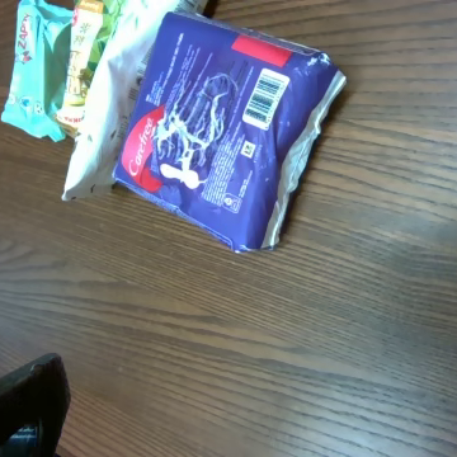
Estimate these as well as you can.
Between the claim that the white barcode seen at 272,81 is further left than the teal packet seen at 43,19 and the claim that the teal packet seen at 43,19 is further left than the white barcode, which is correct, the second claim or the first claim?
the second claim
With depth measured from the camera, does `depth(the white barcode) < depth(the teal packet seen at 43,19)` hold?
yes
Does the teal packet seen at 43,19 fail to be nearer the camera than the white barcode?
yes
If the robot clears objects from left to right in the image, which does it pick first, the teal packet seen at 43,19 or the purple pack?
the teal packet
